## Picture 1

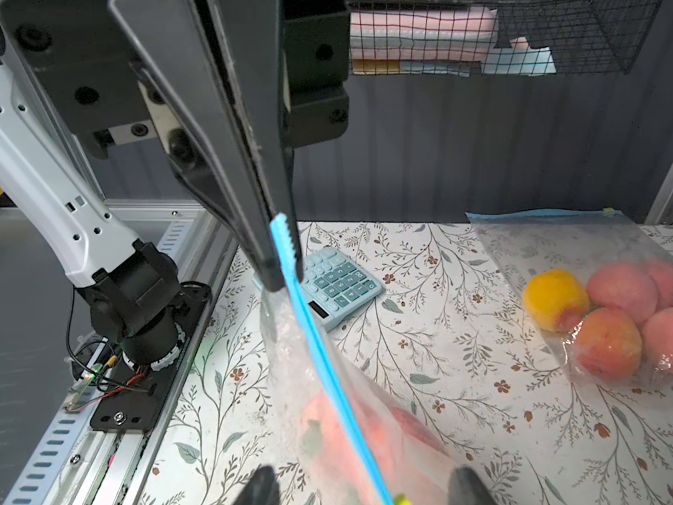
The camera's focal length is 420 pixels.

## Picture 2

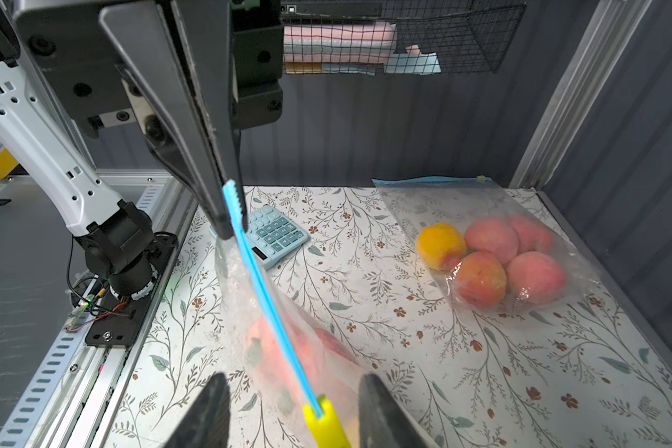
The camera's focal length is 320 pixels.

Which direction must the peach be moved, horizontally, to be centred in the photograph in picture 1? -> left
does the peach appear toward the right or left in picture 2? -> right
